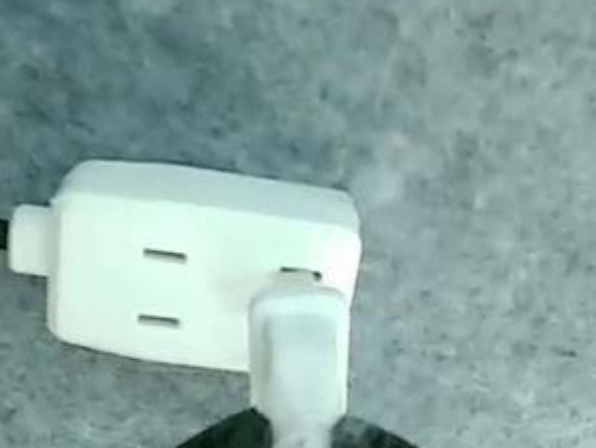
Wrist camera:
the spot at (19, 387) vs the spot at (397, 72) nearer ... spot at (397, 72)
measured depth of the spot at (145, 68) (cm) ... 12.9
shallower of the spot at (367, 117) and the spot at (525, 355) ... spot at (367, 117)
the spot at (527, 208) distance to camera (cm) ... 13.9
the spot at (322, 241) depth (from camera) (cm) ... 12.9
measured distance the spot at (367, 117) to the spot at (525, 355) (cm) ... 5.3
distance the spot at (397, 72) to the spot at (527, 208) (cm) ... 3.1
